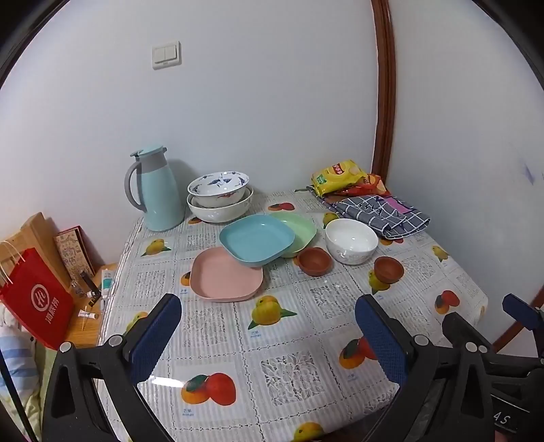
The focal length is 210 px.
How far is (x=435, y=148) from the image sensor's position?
0.496 metres

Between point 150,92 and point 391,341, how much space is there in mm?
724

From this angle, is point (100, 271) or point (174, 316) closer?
point (174, 316)

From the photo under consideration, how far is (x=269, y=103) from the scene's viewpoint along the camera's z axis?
57.4 cm

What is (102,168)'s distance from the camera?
508mm

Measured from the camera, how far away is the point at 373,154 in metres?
0.782

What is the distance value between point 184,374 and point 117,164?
0.639 m

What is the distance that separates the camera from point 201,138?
580 mm

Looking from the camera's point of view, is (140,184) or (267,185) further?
(267,185)

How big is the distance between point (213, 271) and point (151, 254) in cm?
18.9

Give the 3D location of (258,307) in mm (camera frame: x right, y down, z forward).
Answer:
(-18, 125, 356)

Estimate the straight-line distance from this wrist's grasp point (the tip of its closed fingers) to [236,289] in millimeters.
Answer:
270

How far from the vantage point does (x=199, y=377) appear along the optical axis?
0.807 ft

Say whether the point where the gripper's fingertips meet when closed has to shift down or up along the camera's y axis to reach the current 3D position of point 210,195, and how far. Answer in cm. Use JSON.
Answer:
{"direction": "up", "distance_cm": 13.8}

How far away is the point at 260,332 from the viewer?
0.315 metres

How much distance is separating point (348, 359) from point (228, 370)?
183 millimetres

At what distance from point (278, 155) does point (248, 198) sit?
0.793 feet

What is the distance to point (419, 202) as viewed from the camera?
0.641 metres

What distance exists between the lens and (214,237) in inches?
20.60

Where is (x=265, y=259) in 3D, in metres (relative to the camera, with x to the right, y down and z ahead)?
(-0.006, 0.041, 0.374)

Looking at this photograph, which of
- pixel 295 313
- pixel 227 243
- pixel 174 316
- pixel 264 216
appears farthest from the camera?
pixel 264 216

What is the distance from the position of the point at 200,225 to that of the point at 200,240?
0.071m

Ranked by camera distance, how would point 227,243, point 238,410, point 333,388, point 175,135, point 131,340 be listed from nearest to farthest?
point 131,340 < point 238,410 < point 333,388 < point 227,243 < point 175,135

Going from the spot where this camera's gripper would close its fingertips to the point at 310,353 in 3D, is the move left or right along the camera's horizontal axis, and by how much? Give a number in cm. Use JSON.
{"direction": "right", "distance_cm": 6.4}

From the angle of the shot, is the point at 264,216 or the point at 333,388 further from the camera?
the point at 264,216

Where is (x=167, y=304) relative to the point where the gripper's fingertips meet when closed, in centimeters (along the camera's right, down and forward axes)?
(-5.0, -0.1, -3.9)

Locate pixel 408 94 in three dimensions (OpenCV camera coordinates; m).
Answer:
(0.529, -0.538, 0.513)
